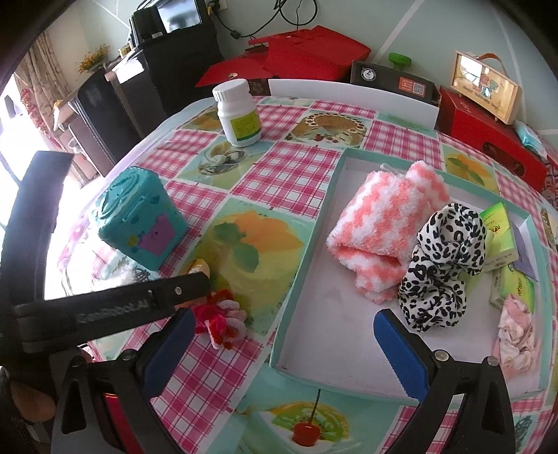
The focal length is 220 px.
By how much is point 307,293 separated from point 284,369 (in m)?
0.062

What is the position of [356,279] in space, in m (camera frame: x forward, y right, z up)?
(0.156, 0.056, -0.026)

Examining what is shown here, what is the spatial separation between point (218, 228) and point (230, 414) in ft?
0.583

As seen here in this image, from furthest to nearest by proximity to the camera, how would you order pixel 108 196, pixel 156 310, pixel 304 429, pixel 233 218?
1. pixel 233 218
2. pixel 108 196
3. pixel 304 429
4. pixel 156 310

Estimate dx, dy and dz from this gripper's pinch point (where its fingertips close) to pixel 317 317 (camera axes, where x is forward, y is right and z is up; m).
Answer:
(0.026, 0.025, -0.018)

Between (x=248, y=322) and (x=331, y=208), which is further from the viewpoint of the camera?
(x=331, y=208)

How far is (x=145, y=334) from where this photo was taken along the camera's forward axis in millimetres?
164

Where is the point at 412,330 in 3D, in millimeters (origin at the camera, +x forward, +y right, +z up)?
(134, 100, -65)

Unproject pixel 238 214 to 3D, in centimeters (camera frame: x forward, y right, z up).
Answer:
(22.3, -4.7, 3.3)

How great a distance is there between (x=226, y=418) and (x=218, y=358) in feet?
0.170

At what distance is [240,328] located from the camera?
15.3 centimetres

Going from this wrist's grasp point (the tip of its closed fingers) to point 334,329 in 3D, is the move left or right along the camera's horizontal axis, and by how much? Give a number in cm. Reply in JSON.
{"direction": "right", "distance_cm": 3.7}

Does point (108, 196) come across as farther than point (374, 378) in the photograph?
Yes

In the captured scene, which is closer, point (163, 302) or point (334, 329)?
point (163, 302)

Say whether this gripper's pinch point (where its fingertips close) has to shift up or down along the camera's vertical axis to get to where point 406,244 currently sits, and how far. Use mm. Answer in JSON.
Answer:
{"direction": "up", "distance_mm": 38}

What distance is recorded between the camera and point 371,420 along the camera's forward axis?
106 millimetres

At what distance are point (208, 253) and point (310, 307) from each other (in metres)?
0.114

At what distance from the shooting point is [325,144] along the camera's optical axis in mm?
274

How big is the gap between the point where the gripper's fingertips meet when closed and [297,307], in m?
0.033

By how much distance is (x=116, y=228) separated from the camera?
0.138m

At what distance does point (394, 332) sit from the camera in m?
0.082

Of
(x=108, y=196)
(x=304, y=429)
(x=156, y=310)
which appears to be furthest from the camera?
(x=108, y=196)

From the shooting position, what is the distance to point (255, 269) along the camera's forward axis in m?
0.188

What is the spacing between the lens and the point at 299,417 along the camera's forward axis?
0.117 m

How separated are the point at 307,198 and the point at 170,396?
0.234 metres

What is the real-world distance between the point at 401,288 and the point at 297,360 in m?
0.091

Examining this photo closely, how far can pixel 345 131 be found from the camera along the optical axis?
0.949ft
